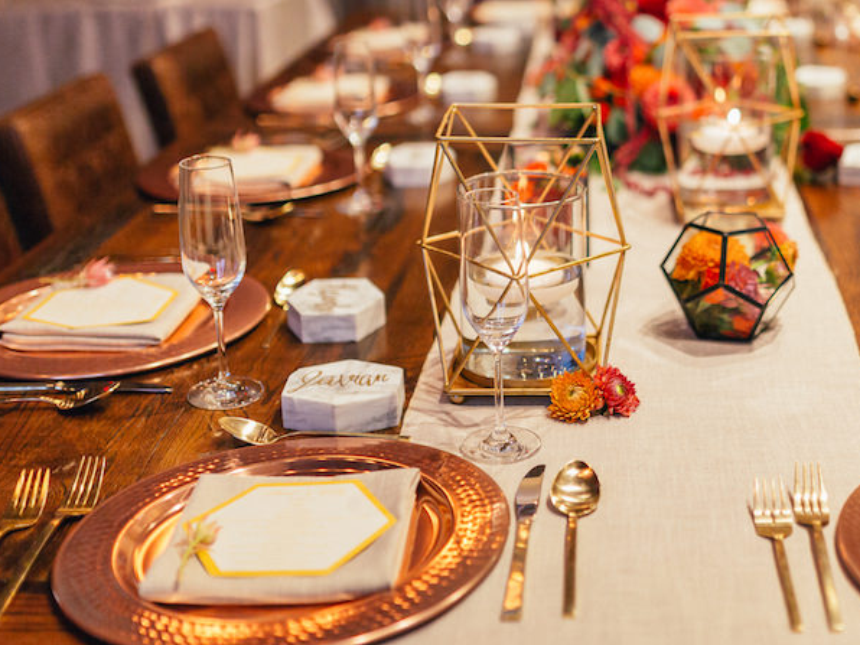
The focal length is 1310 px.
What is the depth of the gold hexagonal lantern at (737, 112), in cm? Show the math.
Edge pixels: (730, 29), (732, 211)
Real span ≈ 27.5 cm
Apparent span = √((732 − 730)² + (211 − 29)²) = 182 px
Distance from the camera = focal length × real span / apparent span = 1310 × 27.5 / 182 = 197.9 cm
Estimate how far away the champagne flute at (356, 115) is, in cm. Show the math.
Edge pixels: (355, 42), (354, 216)
Real span ≈ 25.1 cm
Apparent span = √((355 − 354)² + (216 − 42)²) = 174 px
Distance from the camera = focal length × real span / apparent span = 1310 × 25.1 / 174 = 189.0 cm
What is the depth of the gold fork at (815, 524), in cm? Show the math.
Edge pixels: (804, 462), (830, 630)
Real span ≈ 13.8 cm
Apparent span = √((830 − 804)² + (630 − 462)²) = 170 px
Distance from the camera = focal length × real span / apparent span = 1310 × 13.8 / 170 = 106.3 cm
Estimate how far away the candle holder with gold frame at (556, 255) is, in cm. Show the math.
Edge pixels: (524, 103), (524, 396)
Real span ≈ 30.6 cm
Apparent span = 396 − 103 = 293 px
Distance from the camera = focal length × real span / apparent span = 1310 × 30.6 / 293 = 136.8 cm
